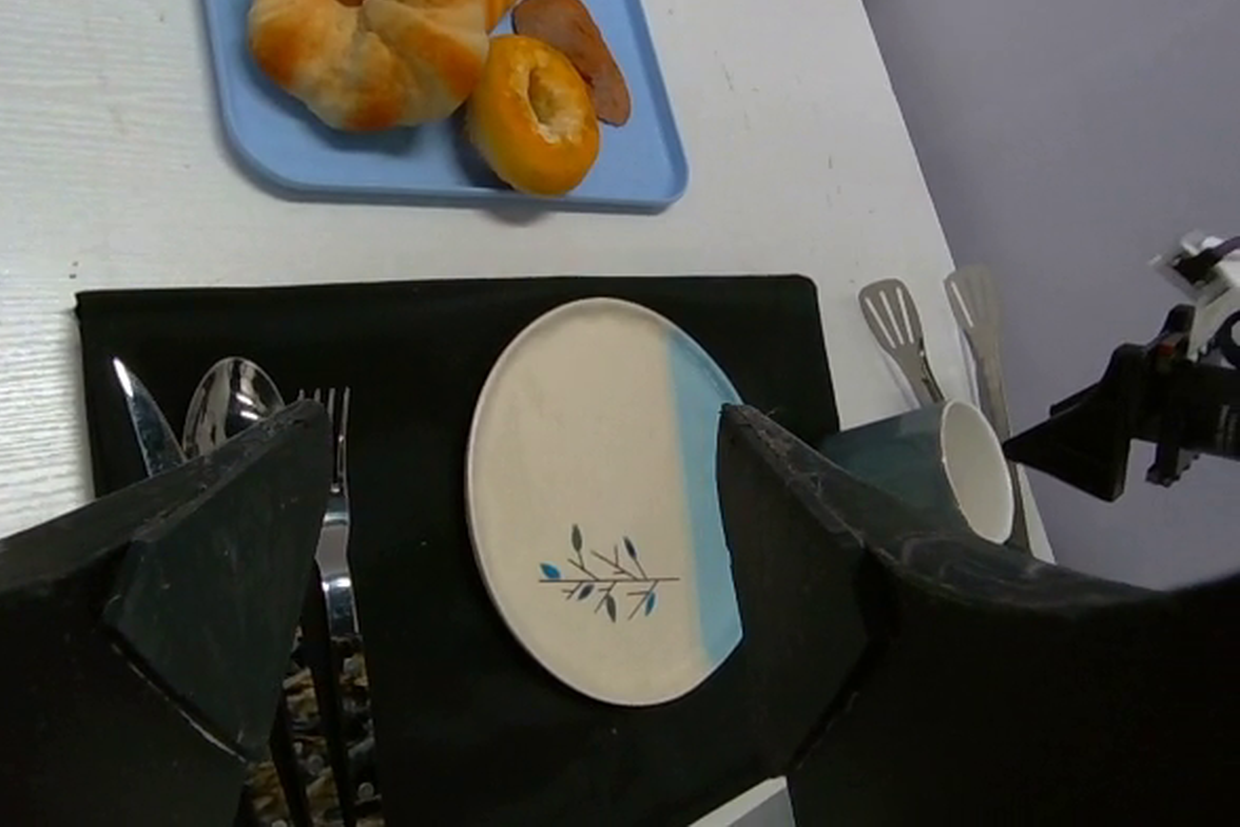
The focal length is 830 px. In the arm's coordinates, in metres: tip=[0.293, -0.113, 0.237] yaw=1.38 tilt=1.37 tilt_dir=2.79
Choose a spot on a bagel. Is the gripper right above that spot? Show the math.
Bagel: at (365, 20)
Where the gripper would land: (181, 567)
Gap right in the image: about 0.021 m
Gap up in the image: about 0.235 m
Image right, in the arm's axes = (cos(yaw), sin(yaw)) = (cos(1.38), sin(1.38)) = (0.190, 0.982)
Image up, in the arm's axes = (-sin(yaw), cos(yaw)) = (-0.982, 0.190)
Move = gap right * image right + gap up * image up = 0.021 * (0.190, 0.982) + 0.235 * (-0.982, 0.190) = (-0.227, 0.065) m
New position = tip + move = (0.293, -0.113) + (-0.227, 0.065) = (0.066, -0.048) m
Distance to move = sqrt((-0.227)^2 + 0.065^2) = 0.236 m
Lined up (within 0.02 m)? 0.236 >= 0.02, so no
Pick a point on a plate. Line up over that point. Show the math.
Plate: at (591, 452)
Where the gripper would land: (181, 567)
Gap right in the image: about 0.190 m
Gap up in the image: about 0.075 m
Image right, in the arm's axes = (cos(yaw), sin(yaw)) = (cos(1.38), sin(1.38)) = (0.190, 0.982)
Image up, in the arm's axes = (-sin(yaw), cos(yaw)) = (-0.982, 0.190)
Move = gap right * image right + gap up * image up = 0.190 * (0.190, 0.982) + 0.075 * (-0.982, 0.190) = (-0.038, 0.201) m
New position = tip + move = (0.293, -0.113) + (-0.038, 0.201) = (0.255, 0.088) m
Distance to move = sqrt((-0.038)^2 + 0.201^2) = 0.205 m
Lined up before the move (within 0.02 m)? 0.205 >= 0.02, so no
